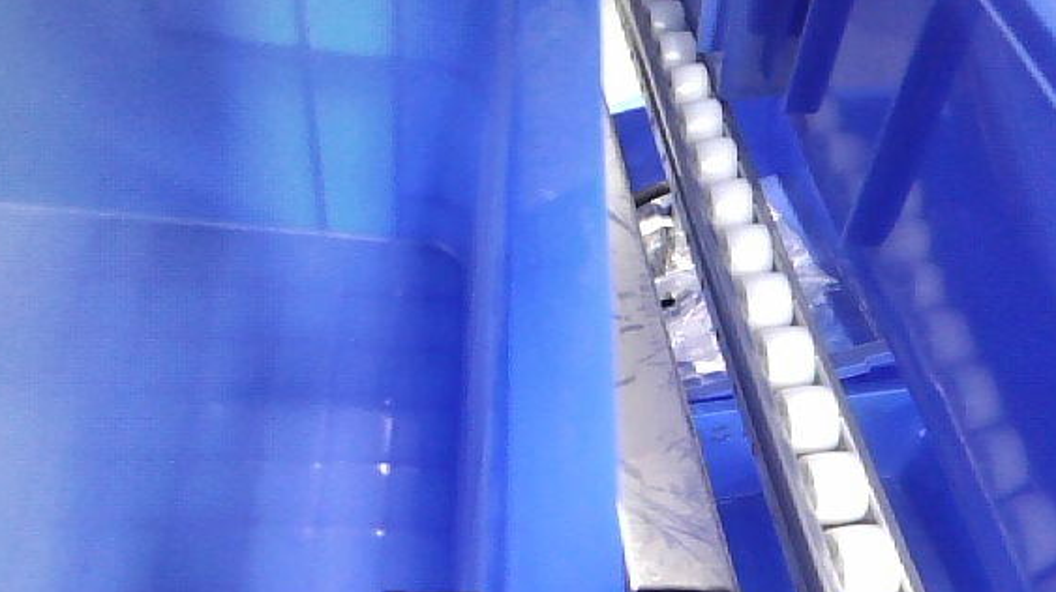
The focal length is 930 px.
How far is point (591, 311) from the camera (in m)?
0.157
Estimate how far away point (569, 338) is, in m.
0.152
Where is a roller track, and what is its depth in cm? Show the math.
Location: (792, 394)
Endpoints: (749, 429), (843, 392)
Apparent size = √((843 - 749)² + (429 - 392)²) = 101 px
Physical size ≈ 4.5 cm
Depth = focal length × physical size / apparent size = 930 × 4.5 / 101 = 41.4 cm
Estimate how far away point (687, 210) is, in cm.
52.4
